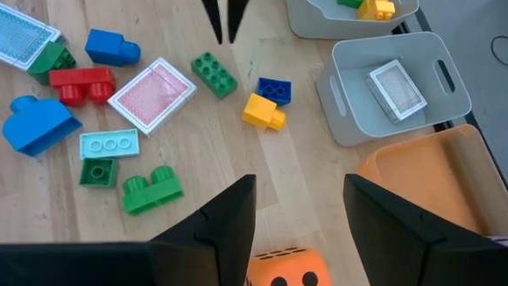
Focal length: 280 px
If a cloth is pulled across the picture starting from the right edge, which gets covered first: the green block located at (x=207, y=67) or the orange die located at (x=289, y=270)?
=> the orange die
Suppose a gust pushed the green block located at (x=207, y=67) leftward in the camera's view. Would that bring it nearer to the orange die located at (x=289, y=270) side to side?
=> no
If the blue block located at (x=41, y=122) must end up exactly halfway across the photo, which way does it travel, right or left?
=> right
